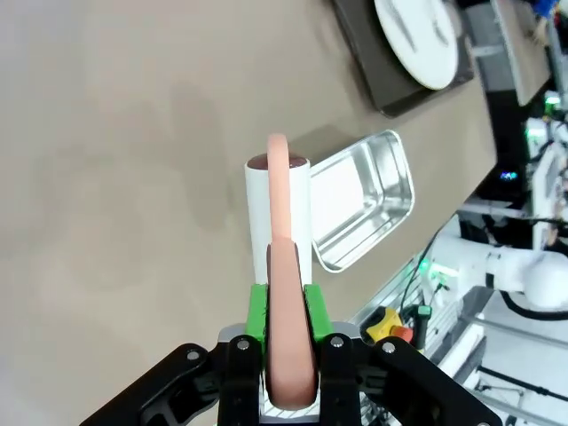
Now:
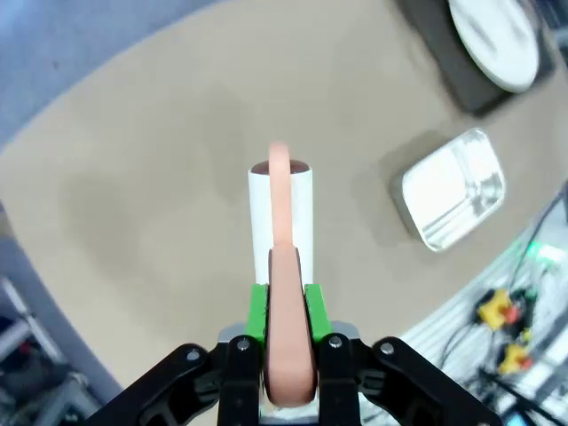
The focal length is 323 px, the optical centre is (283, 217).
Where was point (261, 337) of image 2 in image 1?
on the gripper
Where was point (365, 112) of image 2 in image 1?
[253, 91]
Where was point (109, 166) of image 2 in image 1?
out of view
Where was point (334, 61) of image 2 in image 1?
[224, 23]
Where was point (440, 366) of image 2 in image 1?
hidden
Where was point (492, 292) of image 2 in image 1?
[382, 310]
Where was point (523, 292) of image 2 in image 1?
[415, 309]
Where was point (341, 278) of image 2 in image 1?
[209, 306]
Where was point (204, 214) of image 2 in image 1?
[27, 214]
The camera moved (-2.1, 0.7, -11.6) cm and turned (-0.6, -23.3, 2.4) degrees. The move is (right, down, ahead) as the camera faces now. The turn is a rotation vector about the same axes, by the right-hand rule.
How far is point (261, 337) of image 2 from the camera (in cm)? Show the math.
In image 1: it moves with the camera, so can't triangulate
Depth by eye ≈ 11.8 cm
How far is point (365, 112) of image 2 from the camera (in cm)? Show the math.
In image 1: (253, 91)
Lens distortion: too large to triangulate
Depth by eye ≈ 44.3 cm
